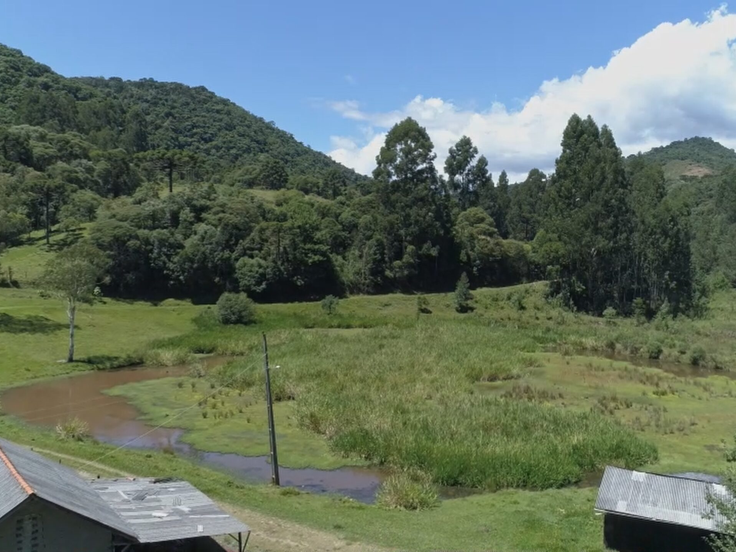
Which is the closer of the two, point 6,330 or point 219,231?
point 6,330

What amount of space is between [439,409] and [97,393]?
19870 millimetres

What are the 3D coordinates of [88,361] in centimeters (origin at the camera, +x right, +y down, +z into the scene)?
(-1866, 574, 4217)

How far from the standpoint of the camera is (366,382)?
112 feet

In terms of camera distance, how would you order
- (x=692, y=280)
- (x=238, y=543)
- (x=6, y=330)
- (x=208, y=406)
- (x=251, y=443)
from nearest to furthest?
1. (x=238, y=543)
2. (x=251, y=443)
3. (x=208, y=406)
4. (x=6, y=330)
5. (x=692, y=280)

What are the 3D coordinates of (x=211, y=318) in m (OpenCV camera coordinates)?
(-13.57, 3.68, 54.08)

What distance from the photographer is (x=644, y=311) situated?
64.4 meters

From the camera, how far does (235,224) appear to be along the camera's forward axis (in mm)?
67570

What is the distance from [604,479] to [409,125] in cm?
6511

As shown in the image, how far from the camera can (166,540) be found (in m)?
12.4

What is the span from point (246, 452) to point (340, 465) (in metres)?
4.28

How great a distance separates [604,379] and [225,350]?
26.8 metres

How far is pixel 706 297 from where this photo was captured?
71097 millimetres

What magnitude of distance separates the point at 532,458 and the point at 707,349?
105ft

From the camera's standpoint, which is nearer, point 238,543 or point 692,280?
point 238,543

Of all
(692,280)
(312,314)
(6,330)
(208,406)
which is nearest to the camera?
(208,406)

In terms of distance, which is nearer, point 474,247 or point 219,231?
point 219,231

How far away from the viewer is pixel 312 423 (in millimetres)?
27976

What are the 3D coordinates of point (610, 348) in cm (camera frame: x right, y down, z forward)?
(2025, 604, 5037)

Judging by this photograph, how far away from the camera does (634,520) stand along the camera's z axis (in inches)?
619

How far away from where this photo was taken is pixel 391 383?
34040 mm

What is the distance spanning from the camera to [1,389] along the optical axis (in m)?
35.2

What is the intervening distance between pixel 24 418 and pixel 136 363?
553 inches
